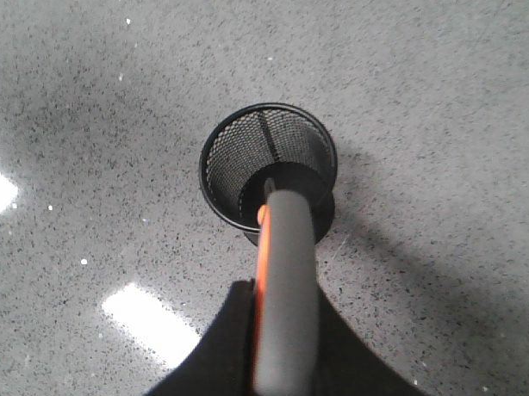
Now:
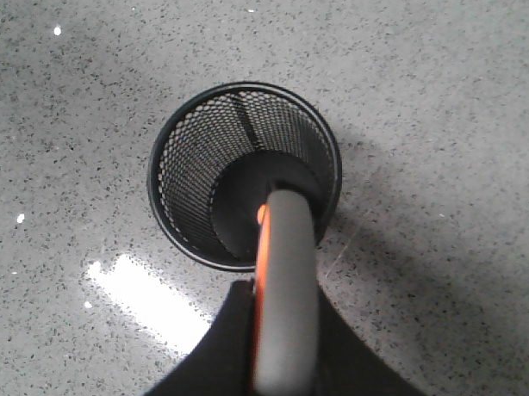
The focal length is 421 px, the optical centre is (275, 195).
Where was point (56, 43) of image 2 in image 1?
[119, 87]
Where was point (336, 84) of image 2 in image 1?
[337, 111]
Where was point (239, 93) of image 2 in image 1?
[263, 111]
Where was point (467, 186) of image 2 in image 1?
[444, 185]
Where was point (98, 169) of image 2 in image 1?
[152, 180]
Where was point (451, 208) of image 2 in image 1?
[433, 203]
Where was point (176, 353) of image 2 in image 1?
hidden
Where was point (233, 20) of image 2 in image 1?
[256, 66]
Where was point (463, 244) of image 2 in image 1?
[443, 230]
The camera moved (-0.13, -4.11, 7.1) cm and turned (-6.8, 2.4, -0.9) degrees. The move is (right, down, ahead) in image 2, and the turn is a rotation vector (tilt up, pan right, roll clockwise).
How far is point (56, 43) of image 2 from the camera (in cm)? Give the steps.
Same point in image 1: (119, 87)
Lens distortion: small
Corrected for the turn = (119, 87) rotated by (6.8, -2.4, 0.9) degrees = (94, 27)
Parallax in x = 94 - 56 = 38 px
Pixels from centre = 94 - 275 = -181 px
Depth = (focal length * move right - pixels from centre * move ahead) / parallax = (421 * (-0.13) - (-181) * 7.1) / 38 = (-54.73 - (-1285.1)) / 38 = 1230.37 / 38 = 32.4 cm
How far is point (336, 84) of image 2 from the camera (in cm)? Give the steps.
Same point in image 1: (337, 111)
Lens distortion: small
Corrected for the turn = (337, 111) rotated by (6.8, -2.4, 0.9) degrees = (322, 59)
Parallax in y = 59 - 84 = -25 px
Pixels from centre = 59 - 195 = -136 px
Depth = (focal length * move down - pixels from centre * move ahead) / parallax = (421 * (-4.11) - (-136) * 7.1) / (-25) = (-1730.31 - (-965.6)) / (-25) = -764.71 / (-25) = 30.6 cm
